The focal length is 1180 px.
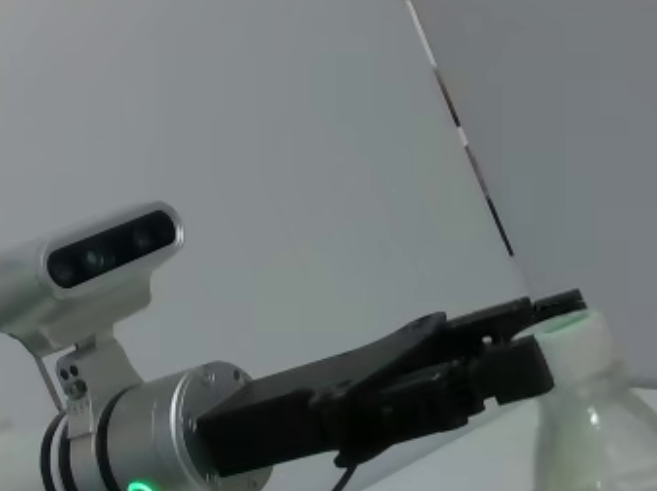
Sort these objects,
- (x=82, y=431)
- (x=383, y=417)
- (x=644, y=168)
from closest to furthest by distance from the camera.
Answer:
(x=383, y=417)
(x=82, y=431)
(x=644, y=168)

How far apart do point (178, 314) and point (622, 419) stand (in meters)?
0.63

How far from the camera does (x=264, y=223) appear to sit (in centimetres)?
98.6

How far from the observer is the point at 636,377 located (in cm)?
94.4

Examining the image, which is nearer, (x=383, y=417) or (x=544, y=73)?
(x=383, y=417)

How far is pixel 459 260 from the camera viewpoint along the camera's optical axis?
1.04 m

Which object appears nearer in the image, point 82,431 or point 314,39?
point 82,431

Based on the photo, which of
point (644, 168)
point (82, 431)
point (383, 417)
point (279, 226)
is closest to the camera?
point (383, 417)

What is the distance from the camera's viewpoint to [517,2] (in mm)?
887

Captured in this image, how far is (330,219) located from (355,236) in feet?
0.09

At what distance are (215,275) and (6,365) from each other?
179 millimetres

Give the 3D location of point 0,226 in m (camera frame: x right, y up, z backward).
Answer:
(-0.255, 0.014, -0.923)

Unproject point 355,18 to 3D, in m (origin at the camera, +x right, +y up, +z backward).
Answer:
(0.023, 0.194, -1.013)

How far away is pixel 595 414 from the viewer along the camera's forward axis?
0.37 meters

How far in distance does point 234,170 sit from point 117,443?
0.50m

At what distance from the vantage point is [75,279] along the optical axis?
1.649ft

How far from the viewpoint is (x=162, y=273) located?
95.8 centimetres

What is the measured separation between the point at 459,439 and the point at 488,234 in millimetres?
183

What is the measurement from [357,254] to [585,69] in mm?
263

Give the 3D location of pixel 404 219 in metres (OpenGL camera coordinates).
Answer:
(0.066, 0.023, -1.023)

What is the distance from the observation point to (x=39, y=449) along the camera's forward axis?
532mm

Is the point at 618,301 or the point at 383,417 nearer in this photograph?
the point at 383,417

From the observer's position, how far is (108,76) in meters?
0.95
